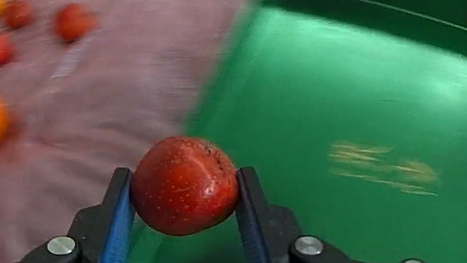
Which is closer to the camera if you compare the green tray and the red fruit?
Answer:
the red fruit
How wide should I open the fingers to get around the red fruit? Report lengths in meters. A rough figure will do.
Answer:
0.03 m
